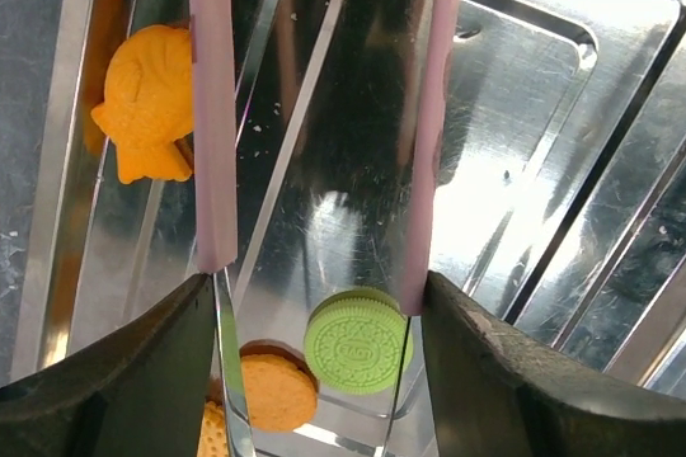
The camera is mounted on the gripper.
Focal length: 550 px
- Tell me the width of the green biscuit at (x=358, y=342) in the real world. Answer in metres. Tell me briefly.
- A grasp on the green biscuit at (x=358, y=342) requires a jaw opening of about 0.042 metres.
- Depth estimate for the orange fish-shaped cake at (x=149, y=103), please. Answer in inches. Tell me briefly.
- The orange fish-shaped cake at (x=149, y=103) lies at roughly 7.3 inches from the camera.
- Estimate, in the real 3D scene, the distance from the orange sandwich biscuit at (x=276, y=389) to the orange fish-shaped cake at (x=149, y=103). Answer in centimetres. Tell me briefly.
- The orange sandwich biscuit at (x=276, y=389) and the orange fish-shaped cake at (x=149, y=103) are 13.0 centimetres apart.
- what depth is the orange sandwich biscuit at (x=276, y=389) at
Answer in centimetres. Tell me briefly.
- The distance from the camera to the orange sandwich biscuit at (x=276, y=389) is 23.7 centimetres.
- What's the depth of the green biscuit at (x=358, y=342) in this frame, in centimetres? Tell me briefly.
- In camera coordinates, the green biscuit at (x=358, y=342) has a depth of 22.2 centimetres.
